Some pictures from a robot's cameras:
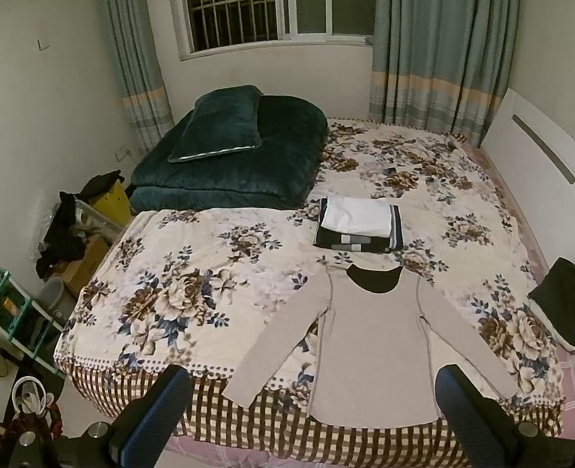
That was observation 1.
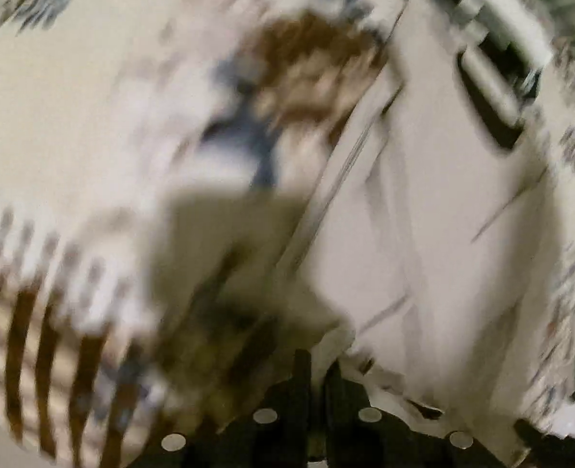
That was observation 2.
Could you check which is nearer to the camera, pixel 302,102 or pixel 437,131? pixel 302,102
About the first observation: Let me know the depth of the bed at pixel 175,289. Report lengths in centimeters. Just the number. 91.6
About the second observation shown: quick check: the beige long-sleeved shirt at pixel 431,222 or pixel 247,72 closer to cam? pixel 247,72
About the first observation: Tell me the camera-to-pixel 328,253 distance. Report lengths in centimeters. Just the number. 96.8
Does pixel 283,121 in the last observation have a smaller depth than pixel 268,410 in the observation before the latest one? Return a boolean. true
